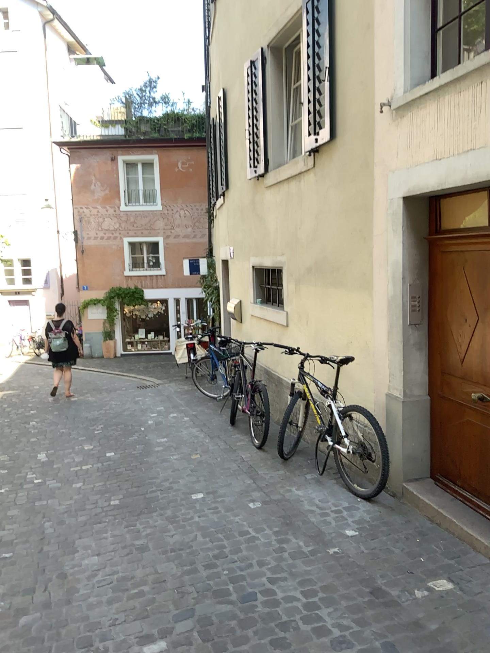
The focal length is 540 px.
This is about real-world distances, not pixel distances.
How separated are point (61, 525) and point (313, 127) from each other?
3.81m

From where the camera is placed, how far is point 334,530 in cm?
344

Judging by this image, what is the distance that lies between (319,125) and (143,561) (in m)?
3.67

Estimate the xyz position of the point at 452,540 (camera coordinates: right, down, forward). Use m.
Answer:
(1.19, 1.25, 3.15)

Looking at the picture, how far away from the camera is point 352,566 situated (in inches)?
117

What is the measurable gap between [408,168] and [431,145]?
9.4 inches

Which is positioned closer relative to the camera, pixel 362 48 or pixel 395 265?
pixel 395 265

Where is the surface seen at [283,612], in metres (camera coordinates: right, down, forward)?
(0.18, 1.38, 2.61)

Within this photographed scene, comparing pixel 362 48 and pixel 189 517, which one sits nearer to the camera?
pixel 189 517

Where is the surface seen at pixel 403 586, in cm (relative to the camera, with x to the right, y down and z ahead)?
(79, 132, 274)

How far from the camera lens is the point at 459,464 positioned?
11.4 ft

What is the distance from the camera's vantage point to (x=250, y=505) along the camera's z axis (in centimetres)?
395

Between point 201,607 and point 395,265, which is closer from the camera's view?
point 201,607

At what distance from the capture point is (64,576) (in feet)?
10.3

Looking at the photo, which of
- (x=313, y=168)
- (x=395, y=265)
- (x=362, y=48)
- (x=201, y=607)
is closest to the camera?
(x=201, y=607)

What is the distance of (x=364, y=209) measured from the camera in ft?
13.4

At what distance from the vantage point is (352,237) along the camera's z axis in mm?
4297

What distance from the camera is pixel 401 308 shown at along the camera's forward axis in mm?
3686

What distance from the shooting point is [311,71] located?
187 inches

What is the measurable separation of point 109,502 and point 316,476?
1653 mm

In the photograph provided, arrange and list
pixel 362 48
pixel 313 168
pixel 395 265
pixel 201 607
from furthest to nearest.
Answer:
pixel 313 168 > pixel 362 48 > pixel 395 265 > pixel 201 607

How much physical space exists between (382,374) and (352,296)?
754mm

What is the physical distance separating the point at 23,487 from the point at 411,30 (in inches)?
179
